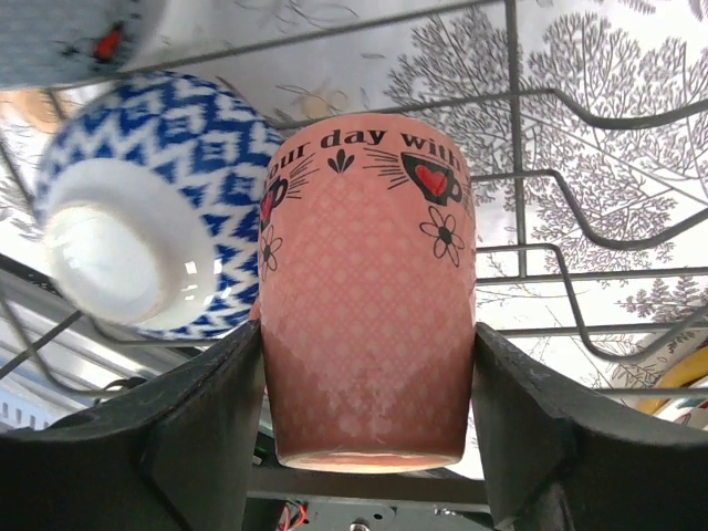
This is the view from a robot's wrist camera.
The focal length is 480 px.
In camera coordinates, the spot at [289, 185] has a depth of 13 centimetres.
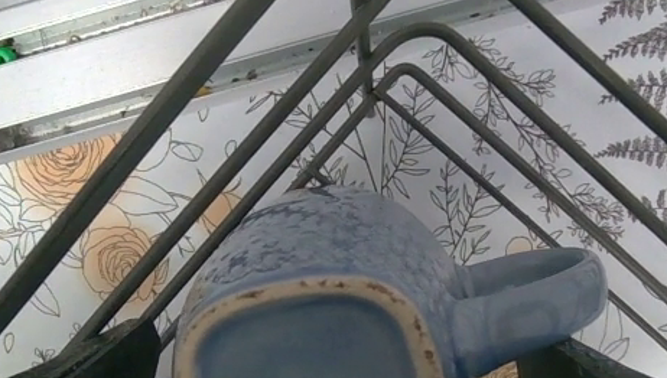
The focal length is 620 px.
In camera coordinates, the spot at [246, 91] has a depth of 21 centimetres.
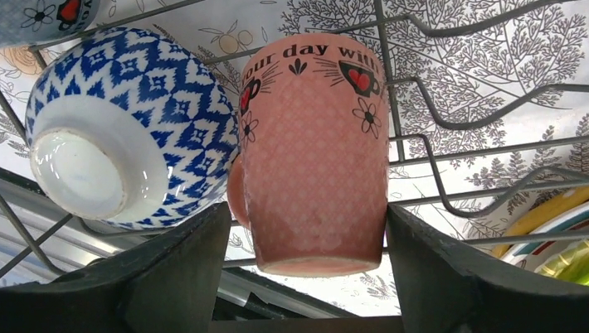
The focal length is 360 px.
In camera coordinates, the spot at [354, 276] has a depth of 27 centimetres.
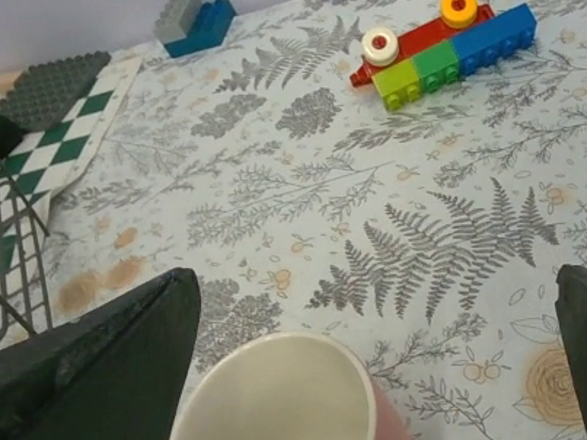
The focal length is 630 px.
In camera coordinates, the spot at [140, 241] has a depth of 52 centimetres.
